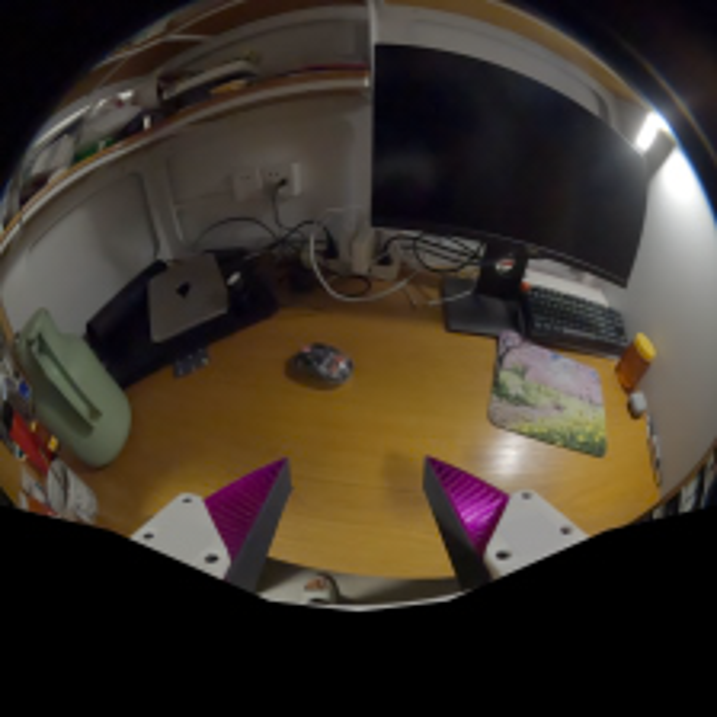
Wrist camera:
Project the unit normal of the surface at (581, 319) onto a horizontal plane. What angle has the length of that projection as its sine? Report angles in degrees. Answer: 15
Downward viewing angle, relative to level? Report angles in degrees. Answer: 48
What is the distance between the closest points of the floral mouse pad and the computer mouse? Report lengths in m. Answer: 0.223
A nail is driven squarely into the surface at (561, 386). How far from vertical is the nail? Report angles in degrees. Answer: 1
